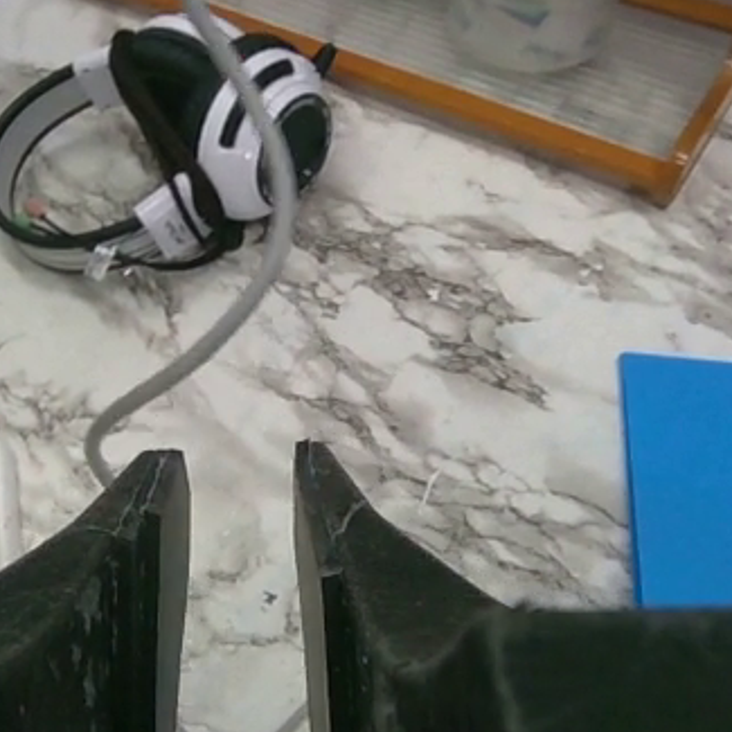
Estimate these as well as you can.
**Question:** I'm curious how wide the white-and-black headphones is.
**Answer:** The real-world width of the white-and-black headphones is close to 15.0 cm.

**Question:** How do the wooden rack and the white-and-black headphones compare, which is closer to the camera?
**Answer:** Weighing the wooden rack against the white-and-black headphones for camera distance, the nearer is the white-and-black headphones.

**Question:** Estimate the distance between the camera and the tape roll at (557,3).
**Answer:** Relative to the camera, the tape roll at (557,3) sits at a depth of 54.8 cm.

